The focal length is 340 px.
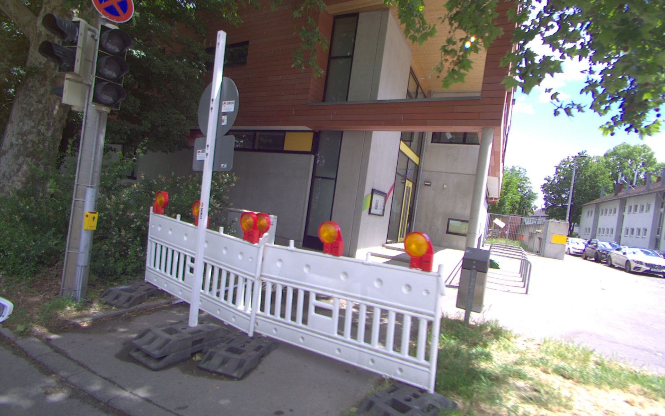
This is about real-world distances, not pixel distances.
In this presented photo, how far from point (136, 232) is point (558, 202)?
72485mm

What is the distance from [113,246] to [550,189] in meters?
74.9

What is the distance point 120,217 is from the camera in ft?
15.8

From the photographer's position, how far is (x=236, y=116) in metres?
3.23

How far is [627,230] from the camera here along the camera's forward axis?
43526 millimetres

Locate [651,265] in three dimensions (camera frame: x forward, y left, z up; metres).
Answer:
(17.88, -16.62, -2.44)

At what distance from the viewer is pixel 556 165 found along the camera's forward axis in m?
66.6

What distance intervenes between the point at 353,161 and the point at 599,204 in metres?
61.2

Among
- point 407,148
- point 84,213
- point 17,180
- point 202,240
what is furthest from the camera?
point 407,148

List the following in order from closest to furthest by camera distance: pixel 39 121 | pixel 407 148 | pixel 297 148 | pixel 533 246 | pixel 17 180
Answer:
pixel 17 180
pixel 39 121
pixel 297 148
pixel 407 148
pixel 533 246

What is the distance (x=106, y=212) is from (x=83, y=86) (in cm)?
159

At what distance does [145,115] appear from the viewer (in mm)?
8072

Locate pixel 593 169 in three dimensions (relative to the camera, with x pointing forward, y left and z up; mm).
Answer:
(62348, -47377, 8445)

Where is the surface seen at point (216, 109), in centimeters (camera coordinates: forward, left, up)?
(331, 114, 100)

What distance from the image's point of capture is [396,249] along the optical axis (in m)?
12.0

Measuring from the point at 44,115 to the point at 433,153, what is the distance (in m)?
13.7

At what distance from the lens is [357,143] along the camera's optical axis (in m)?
10.2

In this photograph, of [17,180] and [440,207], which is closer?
[17,180]

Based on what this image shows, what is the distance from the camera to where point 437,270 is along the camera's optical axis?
107 inches

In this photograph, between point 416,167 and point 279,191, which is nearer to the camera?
point 279,191

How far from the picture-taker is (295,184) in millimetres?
10976

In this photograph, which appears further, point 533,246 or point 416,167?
point 533,246

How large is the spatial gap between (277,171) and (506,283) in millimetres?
7537
